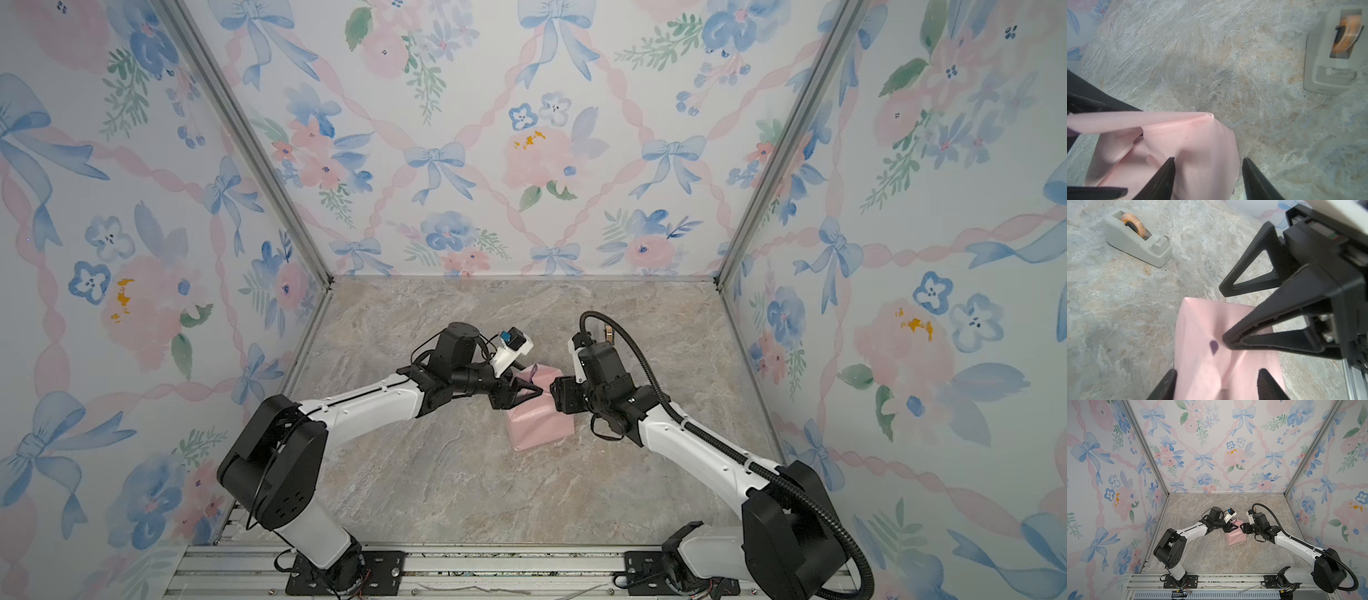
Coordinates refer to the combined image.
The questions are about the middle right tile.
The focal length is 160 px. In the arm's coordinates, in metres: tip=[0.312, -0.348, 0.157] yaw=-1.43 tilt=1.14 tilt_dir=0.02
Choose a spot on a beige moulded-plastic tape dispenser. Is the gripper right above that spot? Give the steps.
Beige moulded-plastic tape dispenser: pixel (1137, 238)
Going straight down, the gripper lands at: (1189, 398)
Gap right in the image ≈ -0.121 m
Gap up in the image ≈ 0.223 m
Image right, in the arm's axes = (cos(yaw), sin(yaw)) = (cos(-1.43), sin(-1.43)) = (0.140, -0.990)
Image up, in the arm's axes = (-sin(yaw), cos(yaw)) = (0.990, 0.140)
Move = gap right · image right + gap up · image up = -0.121 · (0.140, -0.990) + 0.223 · (0.990, 0.140) = (0.204, 0.151) m
Target = tip + move = (0.312, -0.348) + (0.204, 0.151) = (0.516, -0.197) m
Distance to move = √(0.204² + 0.151²) = 0.254 m
Lined up (within 0.02 m)? 0.254 ≥ 0.02, so no
